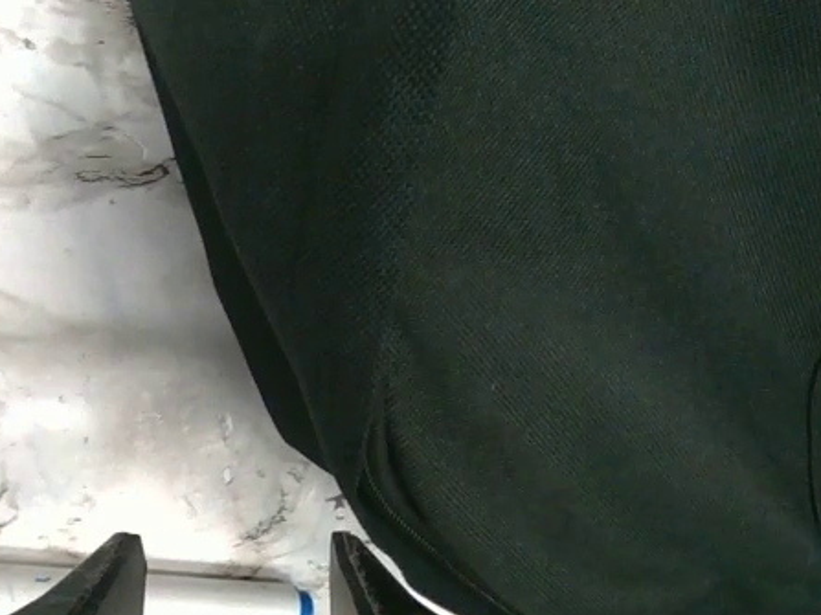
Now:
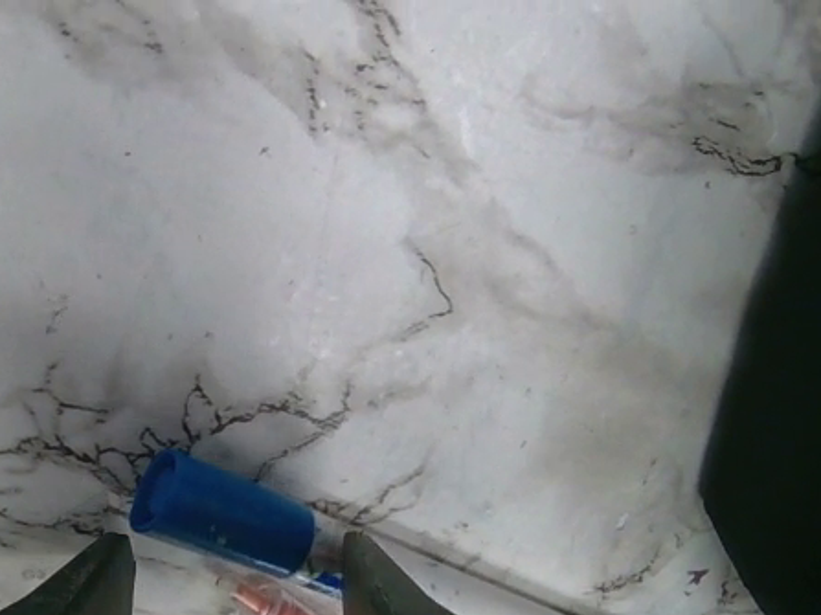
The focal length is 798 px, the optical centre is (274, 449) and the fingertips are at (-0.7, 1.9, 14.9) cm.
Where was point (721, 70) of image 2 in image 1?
[64, 123]
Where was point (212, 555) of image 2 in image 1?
out of view
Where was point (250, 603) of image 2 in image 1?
out of view
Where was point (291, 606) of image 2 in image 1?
out of view
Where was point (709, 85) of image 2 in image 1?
[61, 135]
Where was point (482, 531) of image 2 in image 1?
[96, 520]
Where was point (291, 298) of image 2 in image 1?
out of view
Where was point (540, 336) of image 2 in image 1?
[43, 353]
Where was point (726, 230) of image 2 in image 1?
[152, 227]
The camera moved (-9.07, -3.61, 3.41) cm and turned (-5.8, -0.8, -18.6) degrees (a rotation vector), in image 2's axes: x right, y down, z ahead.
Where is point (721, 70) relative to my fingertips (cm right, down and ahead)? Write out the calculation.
In image 1: (64, 123)
Lens distortion: small
Corrected for the turn = (64, 123) rotated by (5.8, 0.8, 18.6) degrees = (199, -25)
Disparity in x = 199 − 721 = -522 px
Pixels from centre = 199 − 274 = -75 px
Depth = (focal length × move right − pixels from centre × move ahead) / disparity = (798 × (-9.07) − (-75) × 3.41) / (-522) = (-7237.86 − (-255.75)) / (-522) = -6982.11 / (-522) = 13.4 cm
Right of the camera ≈ 7.6 cm
Down from the camera ≈ -6.5 cm
Offset = (right, down, depth) − fingertips = (7.6, -6.5, 13.4) − (-0.7, 1.9, 14.9) = (8.3, -8.4, -1.5) cm
Between the fingers? no
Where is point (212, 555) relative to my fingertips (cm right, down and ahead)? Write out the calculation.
In image 1: out of view, so can't triangulate
Depth by eye ≈ 14.9 cm
Right of the camera = (x − centre x) × depth / focal length = (212 − 274) × 14.9 / 798 = -1.2 cm
Down from the camera = (y − centre y) × depth / focal length = (555 − 449) × 14.9 / 798 = 2.0 cm
Offset = (right, down, depth) − fingertips = (-1.2, 2.0, 14.9) − (-0.7, 1.9, 14.9) = (-0.5, 0.1, 0.0) cm
Between the fingers? yes
